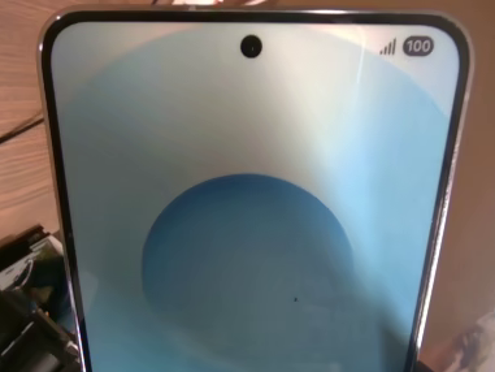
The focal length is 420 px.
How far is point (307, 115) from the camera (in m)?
0.072
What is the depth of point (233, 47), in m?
0.068
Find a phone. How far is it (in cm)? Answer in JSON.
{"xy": [253, 128], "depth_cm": 7.3}
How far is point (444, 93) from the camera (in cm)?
7.1
